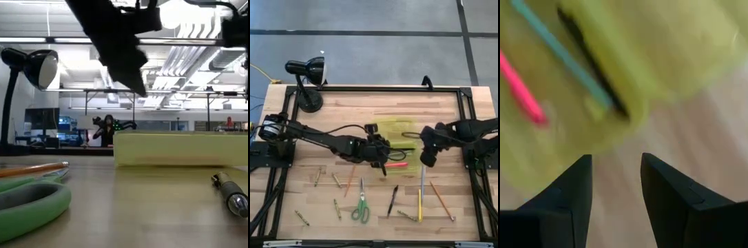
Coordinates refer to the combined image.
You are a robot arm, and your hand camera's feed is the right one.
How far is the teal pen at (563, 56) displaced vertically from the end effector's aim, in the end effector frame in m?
up by 0.040 m
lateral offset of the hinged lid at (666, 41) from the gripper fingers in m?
right by 0.063 m
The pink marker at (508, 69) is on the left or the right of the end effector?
left
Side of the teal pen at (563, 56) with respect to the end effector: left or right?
left
